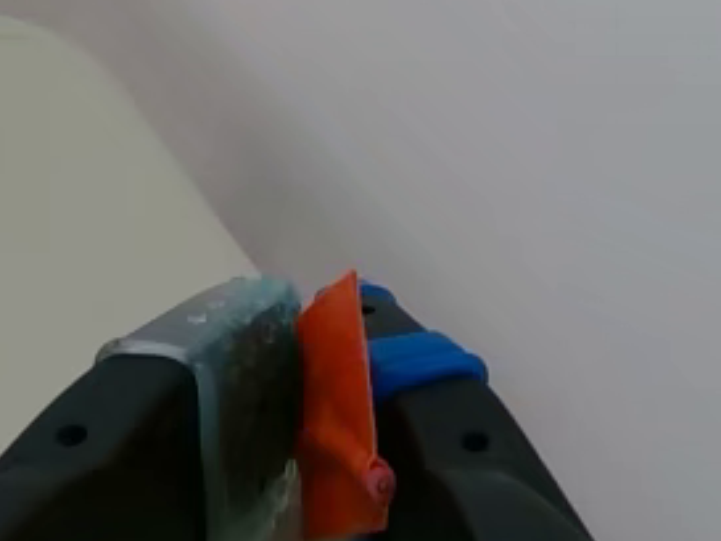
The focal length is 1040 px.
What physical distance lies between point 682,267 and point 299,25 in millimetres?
300

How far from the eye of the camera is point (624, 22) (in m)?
0.571

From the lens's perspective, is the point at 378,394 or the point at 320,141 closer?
the point at 378,394

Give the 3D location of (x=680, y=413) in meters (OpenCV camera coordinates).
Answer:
(0.188, 0.084, 0.599)

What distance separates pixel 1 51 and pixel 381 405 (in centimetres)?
53.2

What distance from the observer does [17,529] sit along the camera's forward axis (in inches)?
2.97

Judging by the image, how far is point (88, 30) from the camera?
816 mm

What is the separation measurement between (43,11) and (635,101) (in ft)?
1.634

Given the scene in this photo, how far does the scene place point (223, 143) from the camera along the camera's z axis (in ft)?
2.503

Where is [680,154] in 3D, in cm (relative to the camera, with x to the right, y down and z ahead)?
(17.8, -6.4, 56.9)

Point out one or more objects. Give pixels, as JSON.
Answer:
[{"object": "orange handle", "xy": [339, 439]}]

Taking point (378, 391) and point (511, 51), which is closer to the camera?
point (378, 391)

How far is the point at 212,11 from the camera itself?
740mm

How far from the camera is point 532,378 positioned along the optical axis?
0.652m

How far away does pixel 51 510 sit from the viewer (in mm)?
79

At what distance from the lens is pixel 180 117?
78.1 cm

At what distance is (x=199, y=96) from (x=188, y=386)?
2.249ft

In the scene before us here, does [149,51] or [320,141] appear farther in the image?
[149,51]
